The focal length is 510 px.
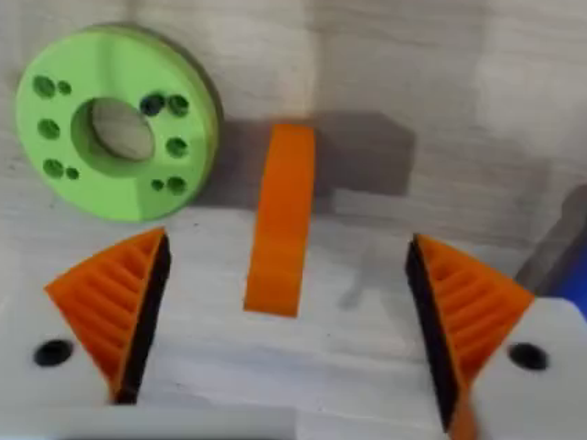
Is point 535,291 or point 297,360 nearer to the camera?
point 535,291

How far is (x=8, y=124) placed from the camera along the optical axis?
9.50 inches

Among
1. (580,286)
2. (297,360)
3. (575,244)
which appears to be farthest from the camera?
(297,360)

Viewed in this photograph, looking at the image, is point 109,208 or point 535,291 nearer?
point 109,208

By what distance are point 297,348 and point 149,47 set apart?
0.190 metres

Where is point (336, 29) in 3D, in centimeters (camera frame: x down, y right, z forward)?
(-8.0, 1.8, 21.4)

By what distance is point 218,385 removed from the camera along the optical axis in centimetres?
32.5

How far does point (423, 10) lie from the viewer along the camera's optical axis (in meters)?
0.209

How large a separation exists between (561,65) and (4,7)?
0.240m

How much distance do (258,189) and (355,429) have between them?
0.617 ft

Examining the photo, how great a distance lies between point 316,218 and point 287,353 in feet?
0.318

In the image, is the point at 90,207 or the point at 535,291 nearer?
the point at 90,207

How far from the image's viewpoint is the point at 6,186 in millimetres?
259

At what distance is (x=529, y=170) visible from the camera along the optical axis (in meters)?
0.241

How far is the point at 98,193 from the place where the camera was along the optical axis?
0.770ft

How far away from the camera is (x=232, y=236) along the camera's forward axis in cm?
26.8

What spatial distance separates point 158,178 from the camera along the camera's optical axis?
0.753 feet

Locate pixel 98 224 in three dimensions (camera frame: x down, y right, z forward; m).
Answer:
(0.002, -0.105, 0.268)

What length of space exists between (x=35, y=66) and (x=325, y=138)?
12.9 centimetres

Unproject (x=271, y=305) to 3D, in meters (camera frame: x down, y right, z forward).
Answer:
(0.030, -0.008, 0.177)

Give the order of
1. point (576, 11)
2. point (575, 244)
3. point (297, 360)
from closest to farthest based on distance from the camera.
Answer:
point (576, 11)
point (575, 244)
point (297, 360)

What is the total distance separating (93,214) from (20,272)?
0.066 m

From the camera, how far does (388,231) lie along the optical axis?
0.261 m
